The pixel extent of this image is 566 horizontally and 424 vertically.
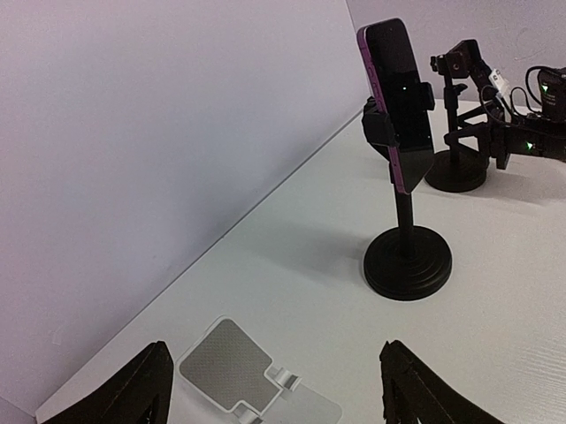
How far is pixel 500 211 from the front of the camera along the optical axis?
34.6 cm

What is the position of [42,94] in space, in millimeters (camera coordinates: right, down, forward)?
(-310, -150, 300)

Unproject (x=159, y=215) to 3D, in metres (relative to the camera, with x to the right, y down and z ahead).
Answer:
(-0.187, 0.014, 0.466)

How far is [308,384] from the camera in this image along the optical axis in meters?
0.271

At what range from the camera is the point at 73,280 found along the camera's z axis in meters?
0.374

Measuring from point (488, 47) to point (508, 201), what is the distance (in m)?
0.468

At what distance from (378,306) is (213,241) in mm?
335

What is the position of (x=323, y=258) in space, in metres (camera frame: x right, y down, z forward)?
(0.067, 0.072, 0.409)

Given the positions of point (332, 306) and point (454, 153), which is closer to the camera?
point (332, 306)

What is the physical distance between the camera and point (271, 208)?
1.810 ft

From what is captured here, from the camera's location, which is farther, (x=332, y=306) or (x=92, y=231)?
(x=92, y=231)

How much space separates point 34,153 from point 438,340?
0.533 m

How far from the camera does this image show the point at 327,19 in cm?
67.0

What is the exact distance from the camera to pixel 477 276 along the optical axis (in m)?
0.291

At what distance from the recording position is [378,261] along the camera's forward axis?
350 mm

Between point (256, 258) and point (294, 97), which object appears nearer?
point (256, 258)

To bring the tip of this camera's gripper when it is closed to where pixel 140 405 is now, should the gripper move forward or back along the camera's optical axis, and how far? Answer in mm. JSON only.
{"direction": "back", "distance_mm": 23}

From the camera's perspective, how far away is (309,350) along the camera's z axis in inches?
11.96

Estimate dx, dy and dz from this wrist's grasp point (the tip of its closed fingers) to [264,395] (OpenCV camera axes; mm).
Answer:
(-8, 114, 137)

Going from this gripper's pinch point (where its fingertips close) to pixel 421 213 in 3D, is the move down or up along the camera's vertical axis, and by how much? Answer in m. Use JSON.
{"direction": "up", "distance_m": 0.043}

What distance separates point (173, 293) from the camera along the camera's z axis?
0.453 meters

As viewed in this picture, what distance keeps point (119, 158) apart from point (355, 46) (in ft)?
2.364

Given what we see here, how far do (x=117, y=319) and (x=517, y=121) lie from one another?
26.77 inches

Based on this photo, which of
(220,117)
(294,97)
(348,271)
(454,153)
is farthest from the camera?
(294,97)

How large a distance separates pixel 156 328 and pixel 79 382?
0.169 metres

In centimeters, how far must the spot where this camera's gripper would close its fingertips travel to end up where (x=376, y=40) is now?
21.4

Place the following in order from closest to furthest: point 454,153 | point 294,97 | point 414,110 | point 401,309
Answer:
point 414,110 → point 401,309 → point 454,153 → point 294,97
